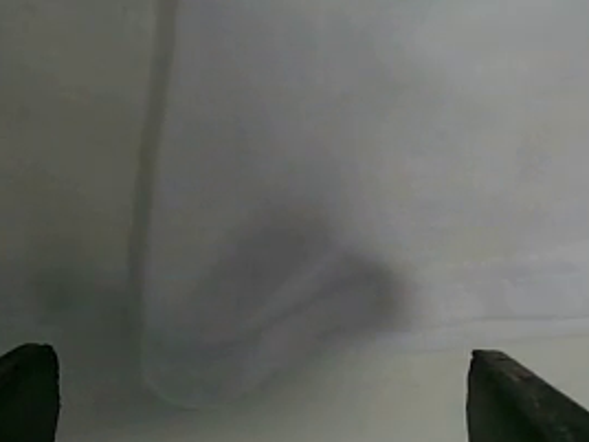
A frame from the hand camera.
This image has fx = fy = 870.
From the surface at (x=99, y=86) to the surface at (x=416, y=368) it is 9.6 centimeters.
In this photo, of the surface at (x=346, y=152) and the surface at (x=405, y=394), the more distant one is the surface at (x=405, y=394).
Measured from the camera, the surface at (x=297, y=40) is 13.1 centimeters away.
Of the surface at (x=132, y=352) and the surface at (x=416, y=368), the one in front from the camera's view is the surface at (x=132, y=352).
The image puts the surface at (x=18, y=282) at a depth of 14.3 centimeters.
